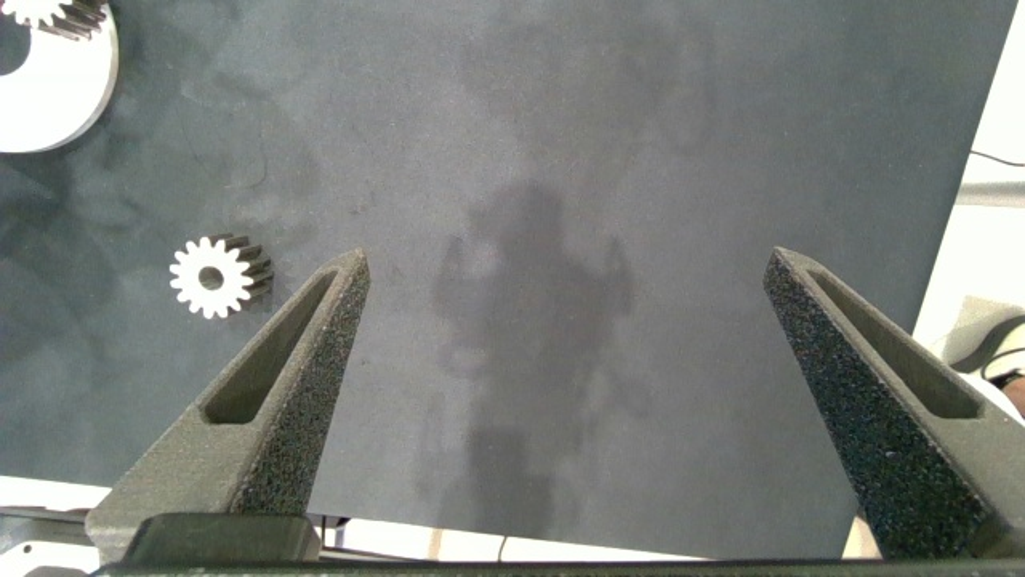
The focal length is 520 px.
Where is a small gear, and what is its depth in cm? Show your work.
Location: (221, 271)
Edge pixels: (199, 244), (241, 304)
Size in the image = sqrt((241 - 199)**2 + (304 - 244)**2) = 73 px
True size ~ 4.4 cm
Depth = focal length * true size / size in the image = 520 * 4.4 / 73 = 31.3 cm
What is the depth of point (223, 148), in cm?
33.3
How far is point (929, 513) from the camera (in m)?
0.074
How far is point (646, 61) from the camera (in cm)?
32.7
